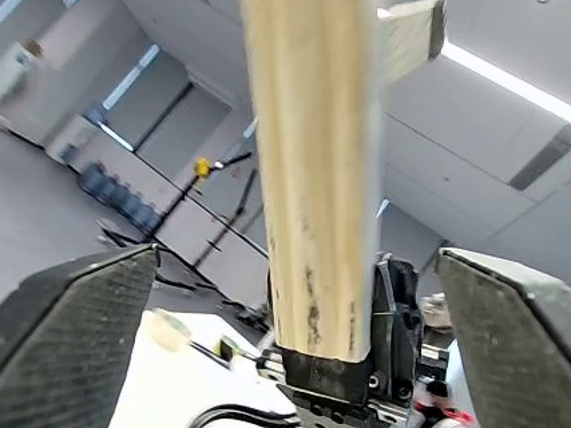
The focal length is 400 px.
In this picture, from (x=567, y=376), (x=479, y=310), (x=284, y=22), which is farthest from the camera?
(x=284, y=22)

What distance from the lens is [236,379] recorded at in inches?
41.98

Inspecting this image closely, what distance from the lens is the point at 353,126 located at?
12.1 centimetres

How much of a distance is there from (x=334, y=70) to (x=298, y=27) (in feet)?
0.047

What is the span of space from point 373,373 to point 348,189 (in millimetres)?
110

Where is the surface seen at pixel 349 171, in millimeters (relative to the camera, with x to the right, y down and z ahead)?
(21, -13, 129)

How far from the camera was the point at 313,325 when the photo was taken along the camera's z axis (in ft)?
0.541

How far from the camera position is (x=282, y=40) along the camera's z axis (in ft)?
0.375

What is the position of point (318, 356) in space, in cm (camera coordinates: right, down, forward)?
(1.5, 6.6, 18.3)

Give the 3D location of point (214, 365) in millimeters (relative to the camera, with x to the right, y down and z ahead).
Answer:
(-183, 394, 1038)

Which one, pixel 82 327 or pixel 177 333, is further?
pixel 177 333

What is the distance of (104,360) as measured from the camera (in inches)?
3.02

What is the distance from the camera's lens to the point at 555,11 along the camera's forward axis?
164.3cm

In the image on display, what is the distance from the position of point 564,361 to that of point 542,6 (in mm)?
2094

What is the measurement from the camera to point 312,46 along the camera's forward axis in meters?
0.113

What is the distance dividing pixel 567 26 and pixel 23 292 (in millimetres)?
2139

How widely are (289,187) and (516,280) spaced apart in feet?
0.264

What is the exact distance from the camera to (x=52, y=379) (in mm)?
62

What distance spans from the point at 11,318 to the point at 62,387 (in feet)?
0.042

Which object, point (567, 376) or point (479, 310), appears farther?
point (479, 310)

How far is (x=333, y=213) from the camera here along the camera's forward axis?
13.6cm

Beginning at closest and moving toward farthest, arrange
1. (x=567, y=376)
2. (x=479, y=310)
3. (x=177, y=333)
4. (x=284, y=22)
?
(x=567, y=376) < (x=479, y=310) < (x=284, y=22) < (x=177, y=333)
